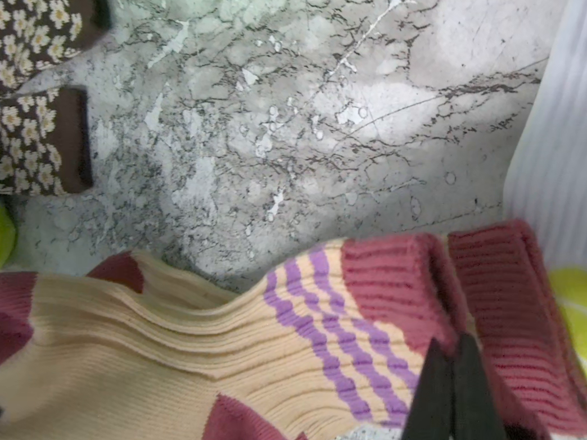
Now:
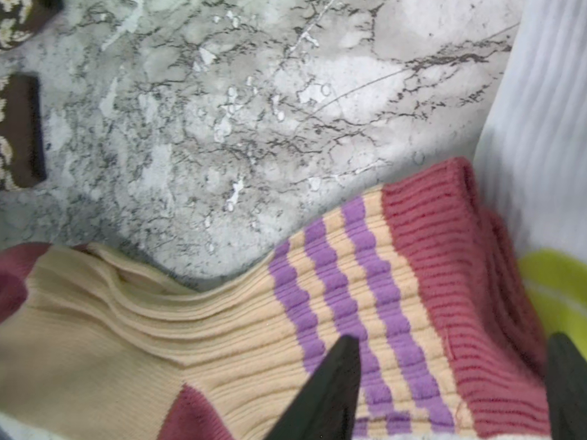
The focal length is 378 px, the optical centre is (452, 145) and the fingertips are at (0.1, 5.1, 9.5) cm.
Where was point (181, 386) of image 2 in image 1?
[216, 396]
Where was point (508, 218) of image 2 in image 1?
[537, 238]
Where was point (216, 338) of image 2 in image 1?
[241, 351]
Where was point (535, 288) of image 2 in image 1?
[564, 302]
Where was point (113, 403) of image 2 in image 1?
[145, 420]
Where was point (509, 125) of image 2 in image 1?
[538, 153]
